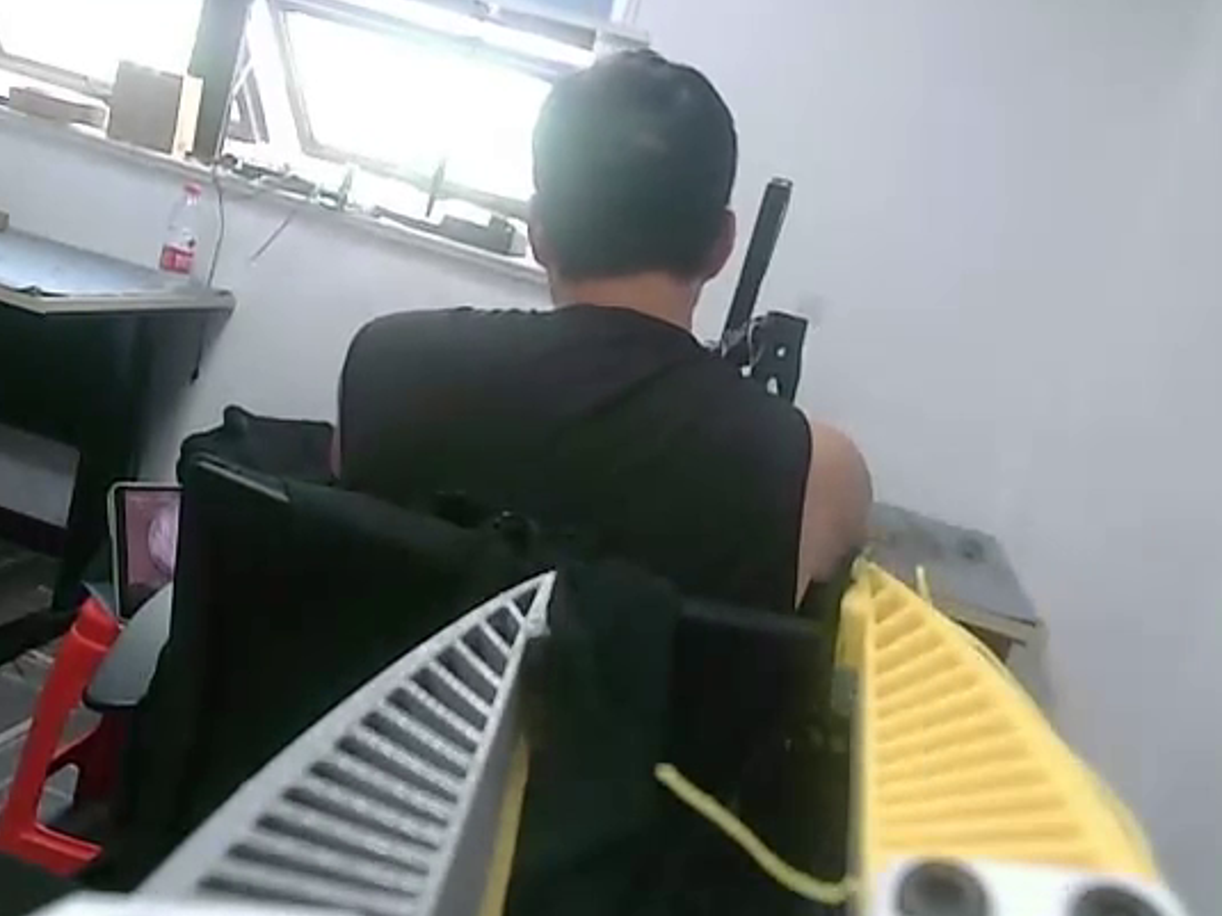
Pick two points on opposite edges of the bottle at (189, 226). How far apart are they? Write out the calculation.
Actual span ≈ 22.2 cm
Endpoints: (174, 272), (202, 189)
Apparent span = sqrt((202 - 174)^2 + (272 - 189)^2) = 88 px
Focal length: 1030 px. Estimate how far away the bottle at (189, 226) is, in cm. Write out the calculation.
Distance from the camera = focal length * actual span / apparent span = 1030 * 22.2 / 88 = 259.8 cm
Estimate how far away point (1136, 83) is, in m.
2.14
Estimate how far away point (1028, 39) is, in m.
2.19
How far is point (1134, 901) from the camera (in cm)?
7.6
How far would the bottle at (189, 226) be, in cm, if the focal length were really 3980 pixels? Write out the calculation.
Distance from the camera = focal length * actual span / apparent span = 3980 * 22.2 / 88 = 1004.0 cm
